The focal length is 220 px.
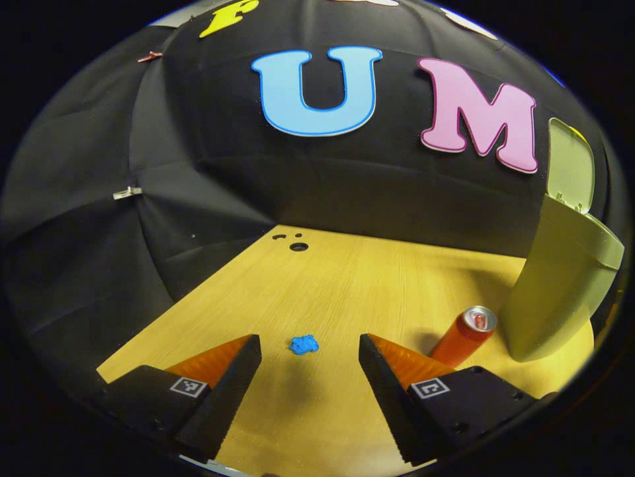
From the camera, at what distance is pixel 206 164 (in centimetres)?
59.5

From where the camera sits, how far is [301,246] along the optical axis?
1.964 ft

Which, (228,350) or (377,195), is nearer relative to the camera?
(228,350)

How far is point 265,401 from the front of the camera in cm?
18.8

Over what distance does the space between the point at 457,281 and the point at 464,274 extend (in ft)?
0.16

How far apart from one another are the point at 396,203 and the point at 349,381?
1.563ft

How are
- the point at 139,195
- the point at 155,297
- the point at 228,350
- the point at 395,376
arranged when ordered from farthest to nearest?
the point at 155,297 → the point at 139,195 → the point at 228,350 → the point at 395,376

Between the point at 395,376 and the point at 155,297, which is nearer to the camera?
the point at 395,376

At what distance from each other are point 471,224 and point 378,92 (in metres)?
0.46

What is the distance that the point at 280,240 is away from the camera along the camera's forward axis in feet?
2.08

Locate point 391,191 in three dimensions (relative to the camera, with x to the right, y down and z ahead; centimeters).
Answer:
(19.4, -13.8, 51.4)

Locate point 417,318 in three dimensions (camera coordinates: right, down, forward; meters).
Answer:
(0.186, 0.166, 0.334)

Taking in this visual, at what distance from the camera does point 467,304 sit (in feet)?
1.15

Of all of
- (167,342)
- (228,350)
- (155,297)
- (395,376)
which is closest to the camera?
(395,376)

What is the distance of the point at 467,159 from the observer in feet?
1.27

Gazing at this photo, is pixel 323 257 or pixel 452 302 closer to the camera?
pixel 452 302

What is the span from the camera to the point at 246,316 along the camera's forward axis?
0.34m

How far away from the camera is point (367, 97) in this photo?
0.38 metres

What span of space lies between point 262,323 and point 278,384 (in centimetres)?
13.1

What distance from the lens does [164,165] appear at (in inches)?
20.60

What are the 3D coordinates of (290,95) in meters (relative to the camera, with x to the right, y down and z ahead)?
(-0.062, -0.414, 0.421)

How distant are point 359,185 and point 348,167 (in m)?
0.06

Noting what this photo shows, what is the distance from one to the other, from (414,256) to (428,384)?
52.0 cm
